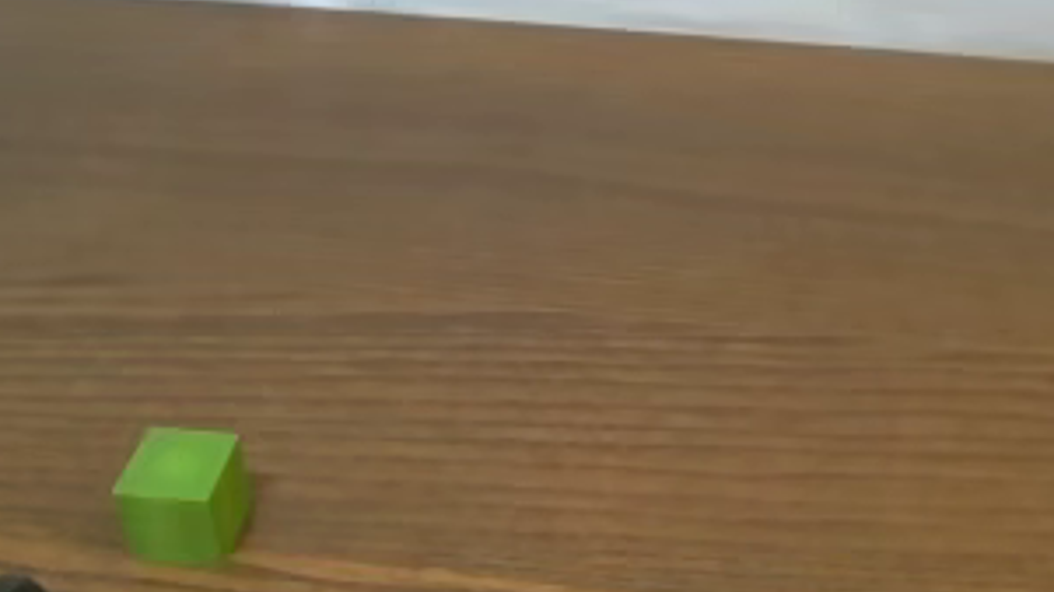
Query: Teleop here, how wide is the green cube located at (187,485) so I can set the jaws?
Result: about 1.4 inches
